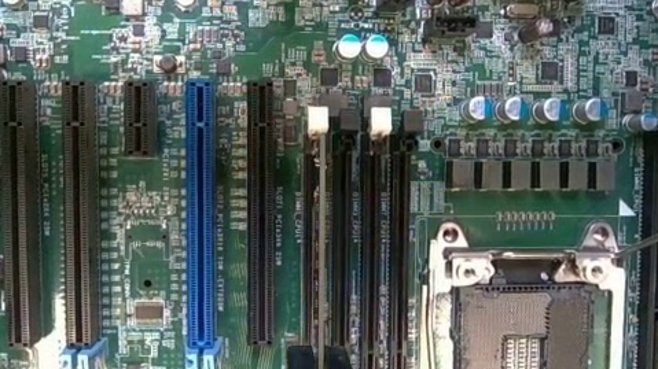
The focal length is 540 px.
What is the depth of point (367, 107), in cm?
18.5
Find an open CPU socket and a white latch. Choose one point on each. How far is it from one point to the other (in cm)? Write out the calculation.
Open CPU socket: pixel (525, 343), depth ≈ 19.5 cm
White latch: pixel (377, 118), depth ≈ 17.2 cm
Gap across the image ≈ 9.8 cm
Depth gap = 19.5 − 17.2 = 2.3 cm
Straight-line distance = √(gap across the image² + depth gap²) = √(9.8² + 2.3²) = 10.1 cm
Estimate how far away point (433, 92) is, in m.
0.19
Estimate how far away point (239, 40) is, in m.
0.19
